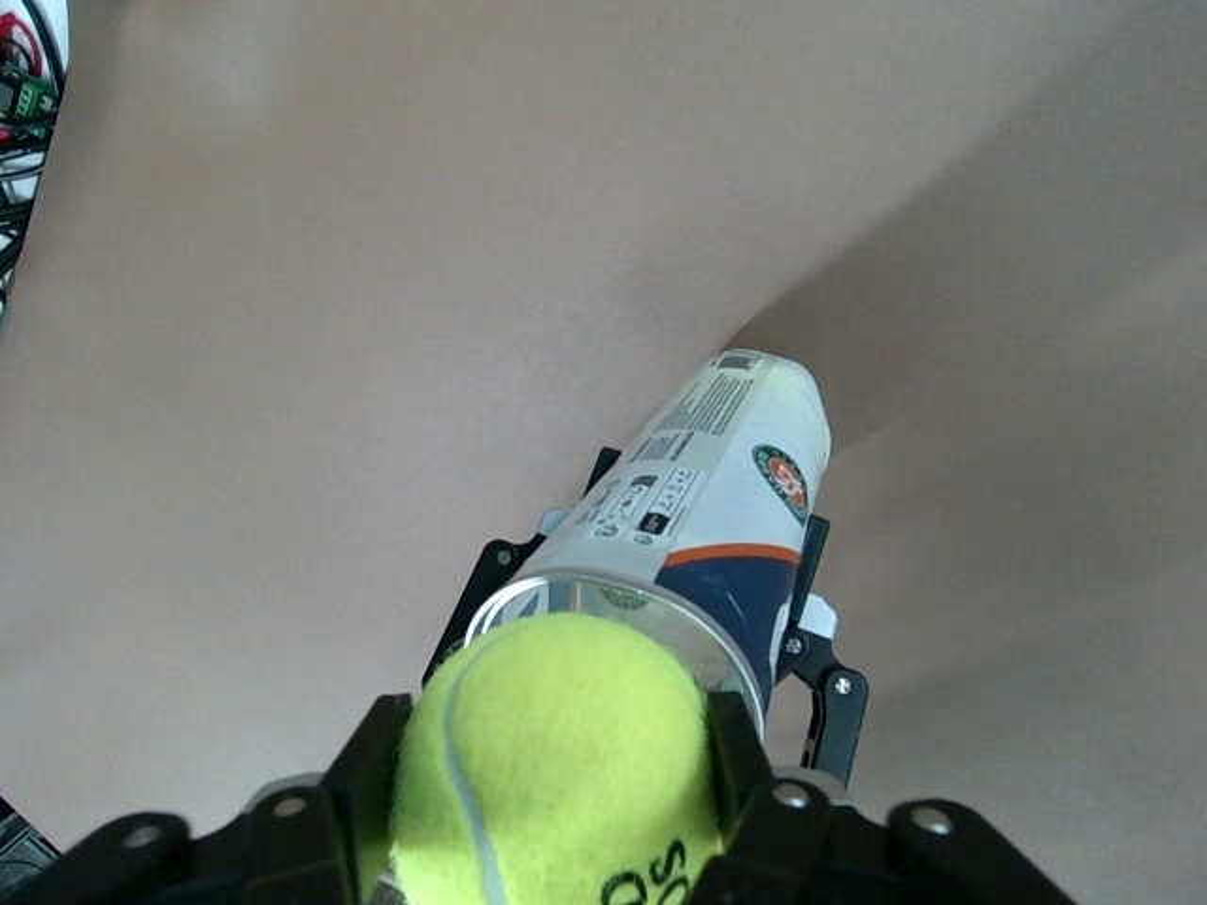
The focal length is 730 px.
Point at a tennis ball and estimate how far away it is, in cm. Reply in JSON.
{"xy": [555, 781], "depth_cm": 11.8}
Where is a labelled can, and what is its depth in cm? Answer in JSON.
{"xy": [681, 547], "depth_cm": 14.9}
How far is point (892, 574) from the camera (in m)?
0.34
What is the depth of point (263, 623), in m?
0.50
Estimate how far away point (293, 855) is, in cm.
9.5
